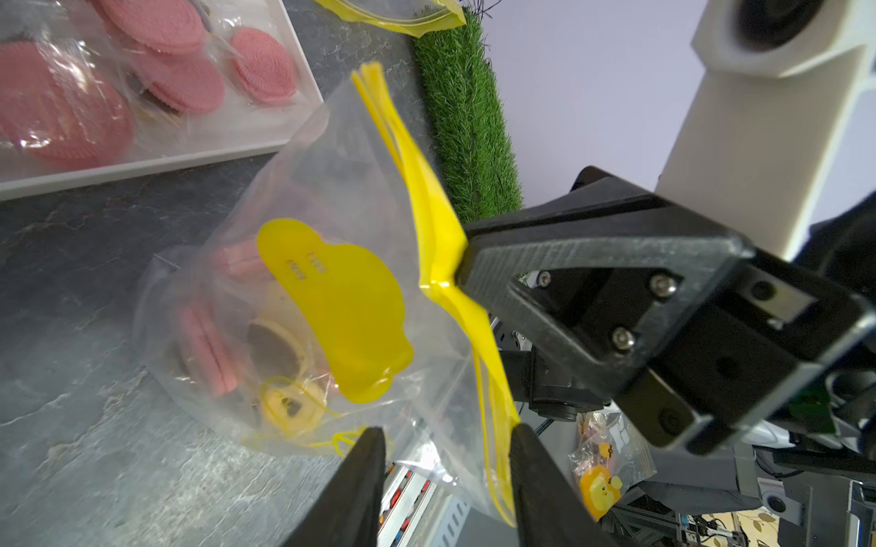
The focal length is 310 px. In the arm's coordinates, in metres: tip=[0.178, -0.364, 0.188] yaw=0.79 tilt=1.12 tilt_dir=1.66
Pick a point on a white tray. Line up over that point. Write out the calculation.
White tray: pixel (238, 131)
Spot straight below the gripper: (228, 405)
Gap right in the picture: about -0.028 m, ignoring height (the point only appears right of the landing spot because of the viewpoint)
Gap up in the picture: about 0.164 m
Picture right, in the arm's axes = (cos(yaw), sin(yaw)) = (cos(0.79), sin(0.79)) = (0.704, 0.710)
Picture up, in the arm's axes = (-sin(yaw), cos(yaw)) = (-0.710, 0.704)
Move = gap right * picture right + gap up * picture up = -0.028 * (0.704, 0.710) + 0.164 * (-0.710, 0.704) = (-0.136, 0.096) m
Goal = tip + move = (0.178, -0.364) + (-0.136, 0.096) = (0.042, -0.268) m
Length of the move = sqrt((-0.136)^2 + 0.096^2) = 0.166 m
Lined up to begin with (within 0.02 m)? 0.166 >= 0.02, so no
